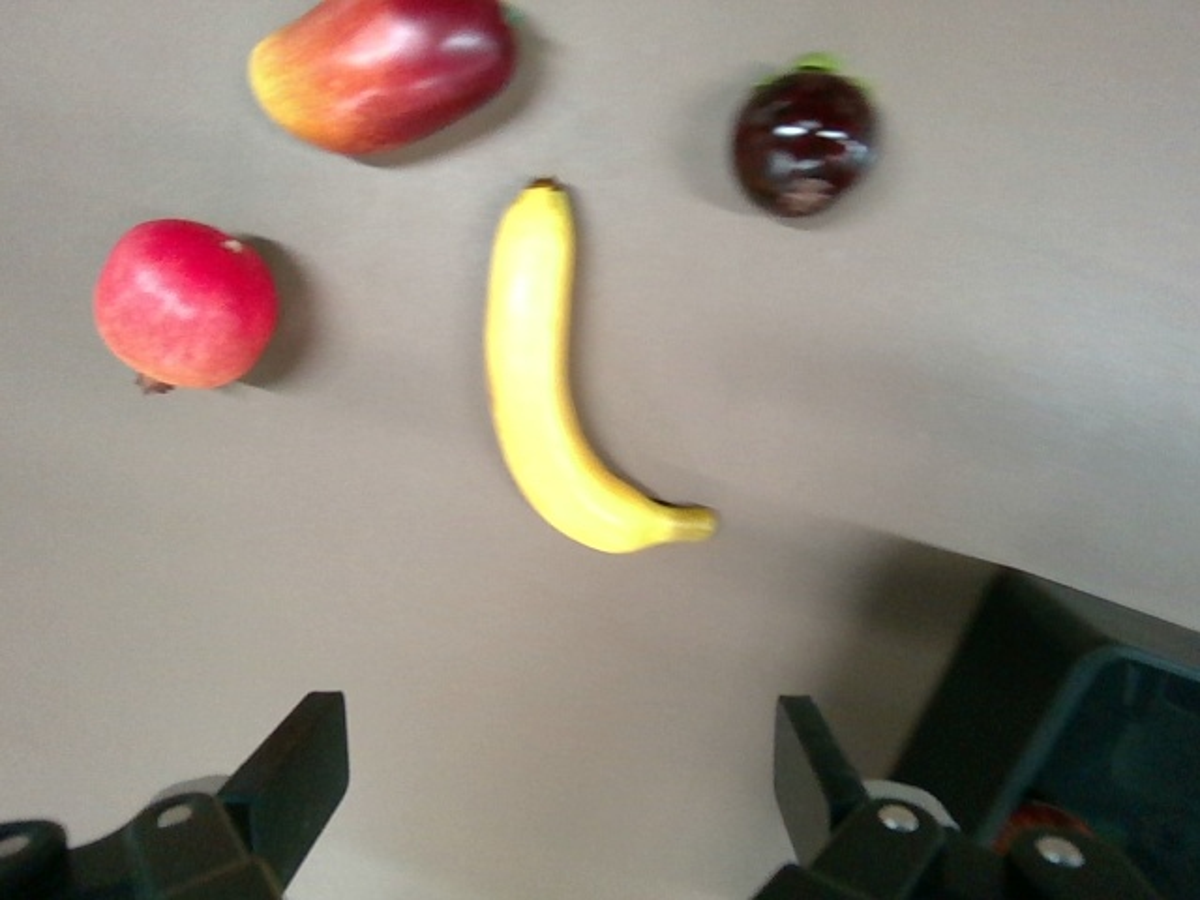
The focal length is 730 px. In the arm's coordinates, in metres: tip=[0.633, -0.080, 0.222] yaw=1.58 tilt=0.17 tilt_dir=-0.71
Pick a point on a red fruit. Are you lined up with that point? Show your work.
Red fruit: at (184, 295)
Spot straight below the gripper: (630, 496)
Offset right in the image ≈ -0.193 m
Offset up in the image ≈ 0.101 m
Image right, in the arm's axes = (cos(yaw), sin(yaw)) = (cos(1.58), sin(1.58)) = (-0.009, 1.000)
Image up, in the arm's axes = (-sin(yaw), cos(yaw)) = (-1.000, -0.009)
Move = offset right × image right + offset up × image up = -0.193 × (-0.009, 1.000) + 0.101 × (-1.000, -0.009) = (-0.099, -0.194) m
Target = tip + move = (0.633, -0.080) + (-0.099, -0.194) = (0.534, -0.274) m
Distance to move = √((-0.099)² + (-0.194)²) = 0.218 m
Lined up (within 0.02 m)? 0.218 ≥ 0.02, so no
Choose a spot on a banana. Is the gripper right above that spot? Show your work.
Banana: at (552, 460)
Spot straight below the gripper: (630, 496)
Offset right in the image ≈ -0.037 m
Offset up in the image ≈ 0.021 m
Image right, in the arm's axes = (cos(yaw), sin(yaw)) = (cos(1.58), sin(1.58)) = (-0.009, 1.000)
Image up, in the arm's axes = (-sin(yaw), cos(yaw)) = (-1.000, -0.009)
Move = offset right × image right + offset up × image up = -0.037 × (-0.009, 1.000) + 0.021 × (-1.000, -0.009) = (-0.021, -0.037) m
Target = tip + move = (0.633, -0.080) + (-0.021, -0.037) = (0.612, -0.117) m
Distance to move = √((-0.021)² + (-0.037)²) = 0.043 m
Lined up (within 0.02 m)? 0.043 ≥ 0.02, so no
